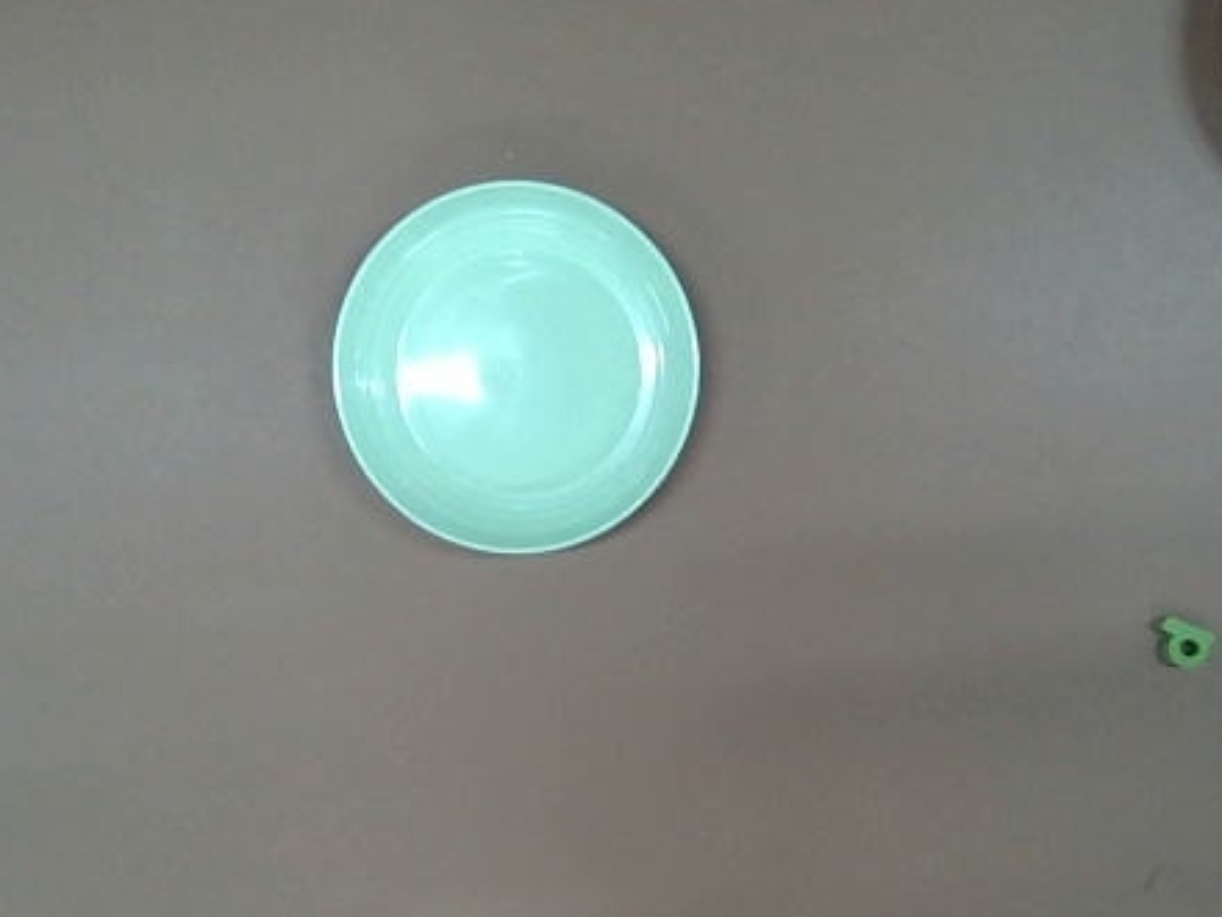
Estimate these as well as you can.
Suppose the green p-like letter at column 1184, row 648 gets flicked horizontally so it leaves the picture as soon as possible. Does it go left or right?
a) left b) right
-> b
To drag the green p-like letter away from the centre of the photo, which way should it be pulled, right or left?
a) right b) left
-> a
